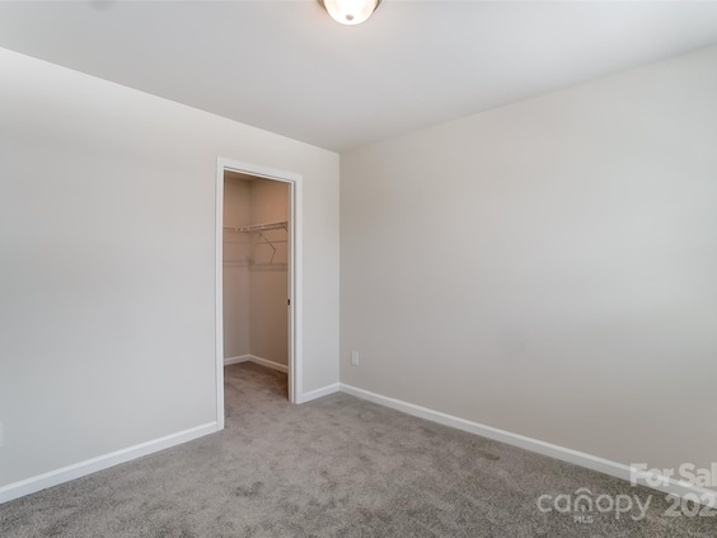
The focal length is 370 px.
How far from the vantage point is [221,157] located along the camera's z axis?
2892 millimetres

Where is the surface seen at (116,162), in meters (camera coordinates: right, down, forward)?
(-1.55, -0.68, 2.38)

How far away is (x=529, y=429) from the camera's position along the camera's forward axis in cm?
261

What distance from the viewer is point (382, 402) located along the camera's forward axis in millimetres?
3481

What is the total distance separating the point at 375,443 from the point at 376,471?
0.38m

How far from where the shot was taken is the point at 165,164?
2.60 meters

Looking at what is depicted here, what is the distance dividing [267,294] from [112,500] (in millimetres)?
2980

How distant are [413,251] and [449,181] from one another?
25.4 inches

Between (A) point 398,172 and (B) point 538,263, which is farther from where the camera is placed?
(A) point 398,172

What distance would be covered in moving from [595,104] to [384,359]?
2498 millimetres

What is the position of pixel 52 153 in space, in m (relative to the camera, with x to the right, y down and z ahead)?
(-1.77, -0.67, 2.14)

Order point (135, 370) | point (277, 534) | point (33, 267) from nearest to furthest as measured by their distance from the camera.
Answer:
point (277, 534) < point (33, 267) < point (135, 370)

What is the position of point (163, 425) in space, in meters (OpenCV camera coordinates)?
(-1.36, 1.09, 2.60)

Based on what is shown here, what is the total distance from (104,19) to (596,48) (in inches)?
96.2

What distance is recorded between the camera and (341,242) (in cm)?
385

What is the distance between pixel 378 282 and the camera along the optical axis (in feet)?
11.6

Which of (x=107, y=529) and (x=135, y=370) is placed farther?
(x=135, y=370)

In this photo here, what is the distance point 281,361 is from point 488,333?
276 cm

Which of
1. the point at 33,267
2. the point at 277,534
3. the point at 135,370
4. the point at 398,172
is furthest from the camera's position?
the point at 398,172

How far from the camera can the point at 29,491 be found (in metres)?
2.06

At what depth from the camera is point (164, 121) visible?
8.51ft

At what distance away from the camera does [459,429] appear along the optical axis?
2.93 m

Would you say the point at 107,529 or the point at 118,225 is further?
the point at 118,225
